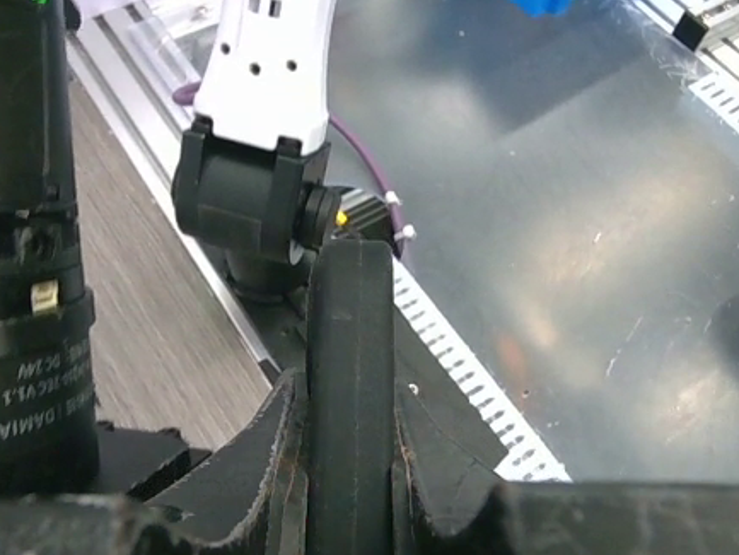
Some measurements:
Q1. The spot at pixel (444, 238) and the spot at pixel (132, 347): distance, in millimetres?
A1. ~239 millimetres

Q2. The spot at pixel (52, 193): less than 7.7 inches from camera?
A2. yes

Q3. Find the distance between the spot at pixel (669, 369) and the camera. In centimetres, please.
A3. ~47.0 centimetres

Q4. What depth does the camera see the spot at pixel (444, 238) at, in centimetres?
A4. ~51.3 centimetres

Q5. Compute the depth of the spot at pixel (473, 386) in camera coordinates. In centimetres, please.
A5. ~45.1 centimetres

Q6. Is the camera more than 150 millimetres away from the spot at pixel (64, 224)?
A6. no

